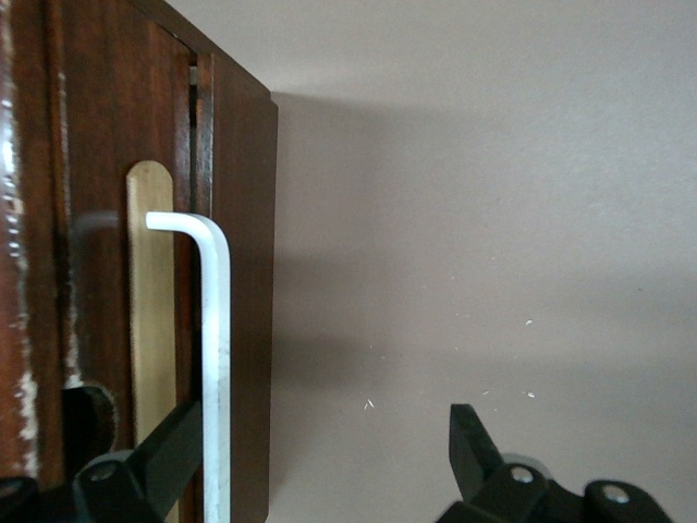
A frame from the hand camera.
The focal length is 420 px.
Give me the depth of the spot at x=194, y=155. 20.5 centimetres
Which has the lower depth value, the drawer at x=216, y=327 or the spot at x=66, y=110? the spot at x=66, y=110
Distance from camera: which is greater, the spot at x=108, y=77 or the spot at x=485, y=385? the spot at x=485, y=385
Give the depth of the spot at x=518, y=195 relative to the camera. 29.5 centimetres
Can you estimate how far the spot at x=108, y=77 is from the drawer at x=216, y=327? 9.9 centimetres
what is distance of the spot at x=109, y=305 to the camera 15.6 centimetres
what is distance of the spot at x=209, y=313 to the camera 16.7 centimetres
